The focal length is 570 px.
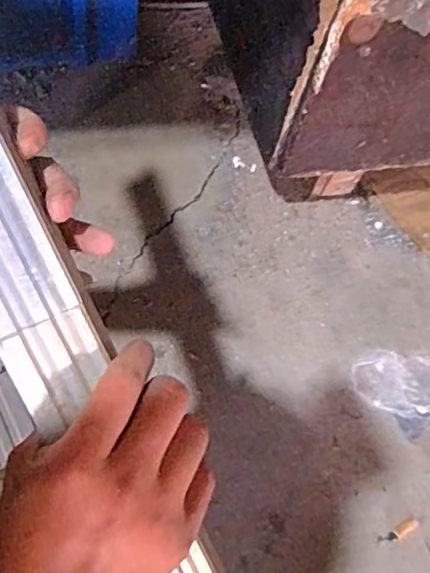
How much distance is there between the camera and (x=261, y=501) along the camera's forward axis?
0.796 metres

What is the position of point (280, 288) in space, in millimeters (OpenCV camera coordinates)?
(100, -3, 966)

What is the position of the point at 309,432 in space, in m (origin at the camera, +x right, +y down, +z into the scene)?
(0.123, 0.198, 0.857)

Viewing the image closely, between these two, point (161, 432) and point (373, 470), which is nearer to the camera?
point (161, 432)

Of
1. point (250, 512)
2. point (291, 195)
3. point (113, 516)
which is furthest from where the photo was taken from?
point (291, 195)

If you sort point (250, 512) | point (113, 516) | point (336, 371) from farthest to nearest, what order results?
point (336, 371)
point (250, 512)
point (113, 516)

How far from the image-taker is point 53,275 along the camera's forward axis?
27.8 cm

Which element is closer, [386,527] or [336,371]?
[386,527]

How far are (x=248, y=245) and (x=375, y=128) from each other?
28.4cm

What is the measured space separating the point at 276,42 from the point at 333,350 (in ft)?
2.135

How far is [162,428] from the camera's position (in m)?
0.283

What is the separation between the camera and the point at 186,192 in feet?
3.385

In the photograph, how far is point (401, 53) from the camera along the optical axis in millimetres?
693

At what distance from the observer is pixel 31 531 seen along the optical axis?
270 millimetres

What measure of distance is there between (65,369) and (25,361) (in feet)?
0.068

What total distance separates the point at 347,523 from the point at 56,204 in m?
0.670

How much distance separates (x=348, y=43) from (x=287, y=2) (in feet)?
1.834

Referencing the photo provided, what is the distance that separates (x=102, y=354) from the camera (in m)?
0.292

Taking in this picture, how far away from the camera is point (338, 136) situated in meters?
0.814

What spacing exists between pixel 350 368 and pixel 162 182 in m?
0.444

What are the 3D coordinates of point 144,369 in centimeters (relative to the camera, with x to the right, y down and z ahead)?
(-3.8, 4.1, 29.4)

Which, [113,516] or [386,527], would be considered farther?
[386,527]

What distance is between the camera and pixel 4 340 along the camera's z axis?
0.920 ft
